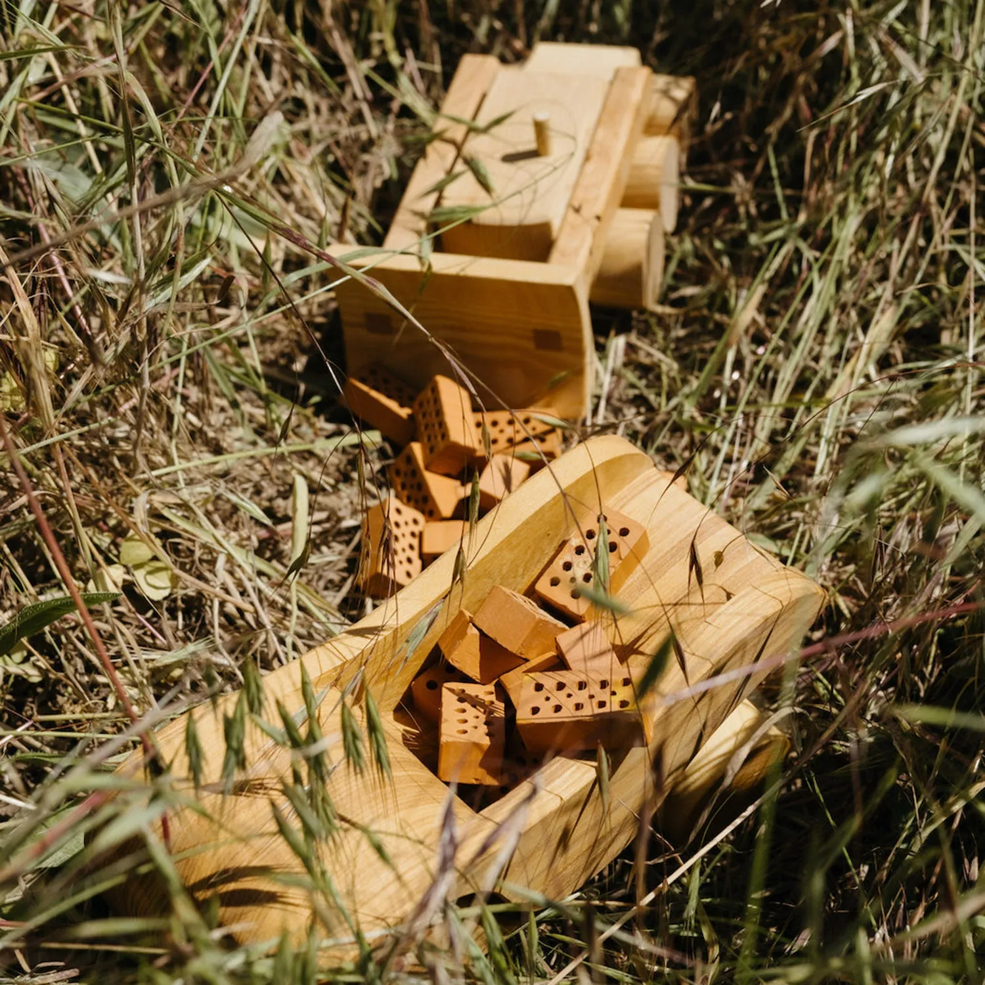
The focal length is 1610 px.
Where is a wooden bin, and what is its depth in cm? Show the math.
Pixel: (413, 791)
Edges: (127, 909), (758, 549)
Size in pixels = √((758 − 127)² + (909 − 549)²) = 726 px
Physical size ≈ 27.0 cm
Distance = focal length × physical size ÷ size in pixels = 1610 × 27.0 ÷ 726 = 59.9 cm
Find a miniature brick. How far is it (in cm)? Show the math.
Pixel: (576, 712)
Edges: (516, 710), (638, 714)
Size in pixels = √((638 − 516)² + (714 − 710)²) = 122 px
Physical size ≈ 4.5 cm
Distance = focal length × physical size ÷ size in pixels = 1610 × 4.5 ÷ 122 = 59.4 cm
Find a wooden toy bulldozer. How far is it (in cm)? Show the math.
Pixel: (526, 224)
Edges: (414, 386), (638, 52)
Size in pixels = √((638 − 414)² + (386 − 52)²) = 402 px
Physical size ≈ 20.2 cm
Distance = focal length × physical size ÷ size in pixels = 1610 × 20.2 ÷ 402 = 80.9 cm
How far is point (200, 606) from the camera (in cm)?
73.4
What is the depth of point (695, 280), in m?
0.90
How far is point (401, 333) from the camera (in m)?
0.80
